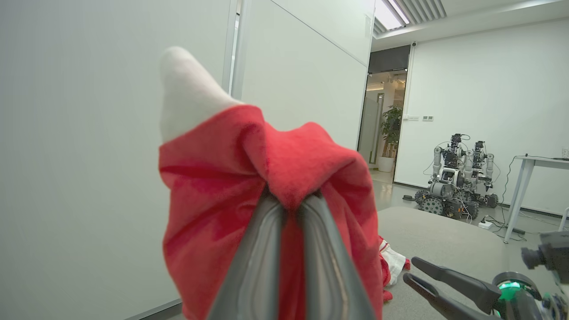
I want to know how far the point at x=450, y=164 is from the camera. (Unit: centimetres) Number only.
270.1
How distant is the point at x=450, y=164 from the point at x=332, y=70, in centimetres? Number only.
237.1
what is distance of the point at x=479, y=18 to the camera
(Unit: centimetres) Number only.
331.3
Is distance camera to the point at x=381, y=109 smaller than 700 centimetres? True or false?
true
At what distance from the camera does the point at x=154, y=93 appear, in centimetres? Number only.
62.0
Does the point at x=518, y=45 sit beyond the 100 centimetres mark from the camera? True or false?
true
